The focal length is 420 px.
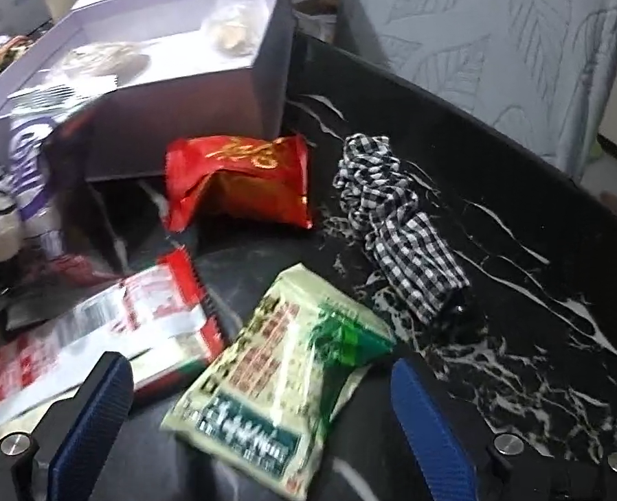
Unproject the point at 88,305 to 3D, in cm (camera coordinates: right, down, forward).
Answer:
(-9.2, 2.4, 16.1)

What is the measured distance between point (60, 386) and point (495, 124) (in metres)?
0.468

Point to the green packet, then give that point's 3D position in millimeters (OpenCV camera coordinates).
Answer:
[277, 378], at (-9, 42, 133)

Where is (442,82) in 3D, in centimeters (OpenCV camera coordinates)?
(16.5, -20.0, 46.5)

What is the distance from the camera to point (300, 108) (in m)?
0.255

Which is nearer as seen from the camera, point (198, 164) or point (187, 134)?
point (198, 164)

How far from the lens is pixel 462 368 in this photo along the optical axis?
0.466 ft

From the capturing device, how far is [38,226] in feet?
0.497

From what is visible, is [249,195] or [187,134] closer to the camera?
[249,195]

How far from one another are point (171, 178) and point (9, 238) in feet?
0.258

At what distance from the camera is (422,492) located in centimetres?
11.6

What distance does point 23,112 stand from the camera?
17.7 centimetres

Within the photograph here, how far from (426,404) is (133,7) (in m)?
0.414

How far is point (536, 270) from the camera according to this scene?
164 mm

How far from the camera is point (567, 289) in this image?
0.513ft

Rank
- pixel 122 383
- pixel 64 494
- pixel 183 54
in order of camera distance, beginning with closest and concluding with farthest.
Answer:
pixel 64 494
pixel 122 383
pixel 183 54

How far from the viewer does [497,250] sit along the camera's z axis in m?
0.172

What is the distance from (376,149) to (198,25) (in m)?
0.278
